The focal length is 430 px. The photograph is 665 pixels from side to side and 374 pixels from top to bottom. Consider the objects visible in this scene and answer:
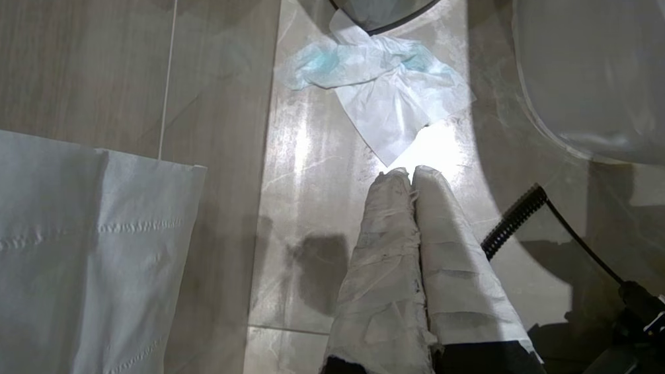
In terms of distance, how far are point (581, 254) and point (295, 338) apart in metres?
0.429

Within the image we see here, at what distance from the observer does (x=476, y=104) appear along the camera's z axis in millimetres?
601

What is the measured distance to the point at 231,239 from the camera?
1.732ft

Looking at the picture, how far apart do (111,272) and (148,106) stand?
8.71 inches

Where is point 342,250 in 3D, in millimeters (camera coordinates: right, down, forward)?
(16, 90, 606)

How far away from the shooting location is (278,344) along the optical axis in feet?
2.019

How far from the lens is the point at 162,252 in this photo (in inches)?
6.85

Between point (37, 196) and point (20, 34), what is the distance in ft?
0.540

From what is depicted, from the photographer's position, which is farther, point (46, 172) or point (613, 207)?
point (613, 207)

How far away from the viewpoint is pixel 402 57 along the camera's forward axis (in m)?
0.601

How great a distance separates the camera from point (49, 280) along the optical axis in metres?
0.118

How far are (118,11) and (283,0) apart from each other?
0.378 m

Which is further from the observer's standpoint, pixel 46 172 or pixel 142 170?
pixel 142 170

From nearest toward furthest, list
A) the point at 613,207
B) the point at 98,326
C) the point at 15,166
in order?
the point at 15,166
the point at 98,326
the point at 613,207

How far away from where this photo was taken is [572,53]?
1.549 feet

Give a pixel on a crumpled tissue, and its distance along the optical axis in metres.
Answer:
(382,90), 0.604 metres

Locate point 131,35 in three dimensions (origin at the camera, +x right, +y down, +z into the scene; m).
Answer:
(-0.136, -0.104, 0.309)

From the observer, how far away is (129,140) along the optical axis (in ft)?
1.050
